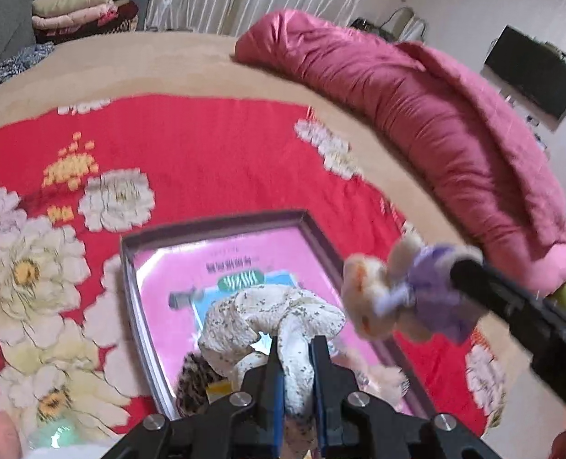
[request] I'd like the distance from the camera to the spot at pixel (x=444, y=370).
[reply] Approx. 0.270 meters.
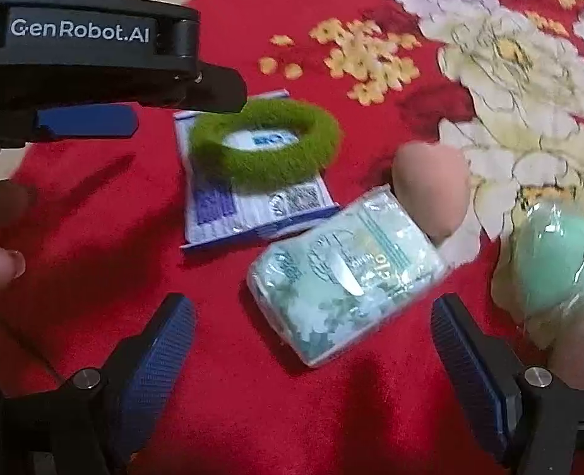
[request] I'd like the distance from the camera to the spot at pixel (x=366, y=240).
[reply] Approx. 0.161 meters.
